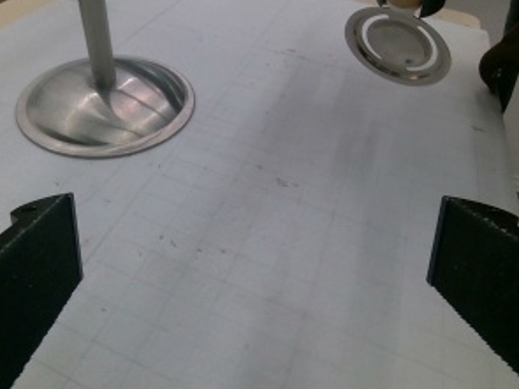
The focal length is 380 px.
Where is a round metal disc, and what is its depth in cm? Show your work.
Location: (396, 44)
Endpoints: (345, 29), (449, 63)
Size in pixels = √((449 − 345)² + (63 − 29)²) = 109 px
True size ≈ 7.4 cm
Distance from the camera = focal length × true size / size in pixels = 380 × 7.4 / 109 = 25.8 cm
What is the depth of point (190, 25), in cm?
43.8
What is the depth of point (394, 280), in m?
0.227
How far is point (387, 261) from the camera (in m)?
0.236
